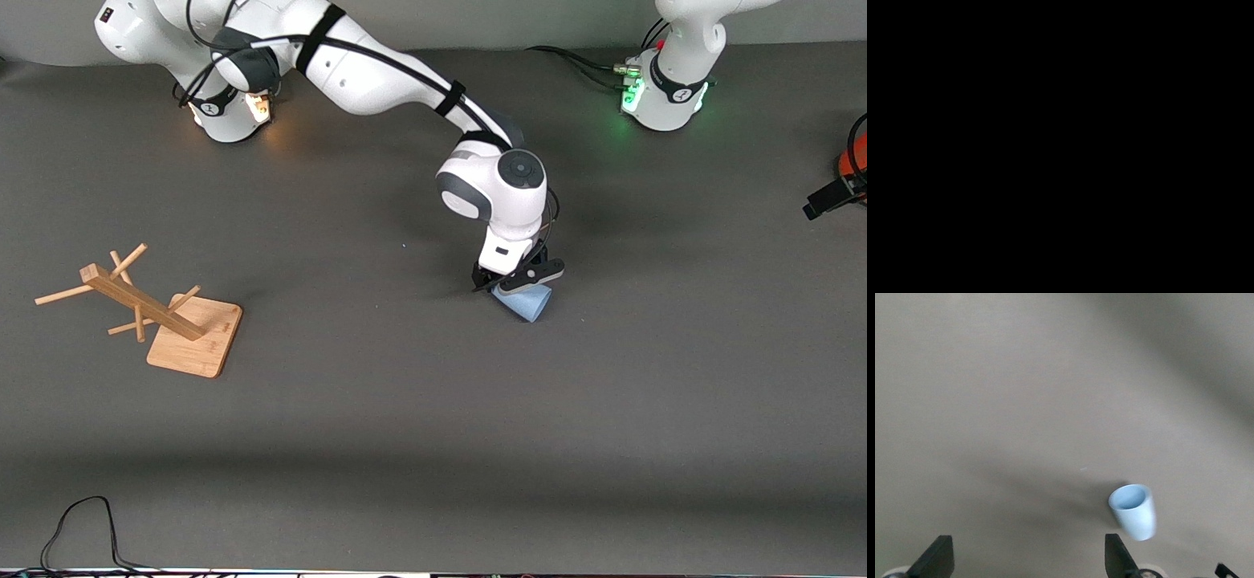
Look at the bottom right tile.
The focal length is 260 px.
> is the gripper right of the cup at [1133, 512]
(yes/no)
No
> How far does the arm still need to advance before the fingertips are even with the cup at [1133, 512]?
34.3 centimeters along the approach axis.
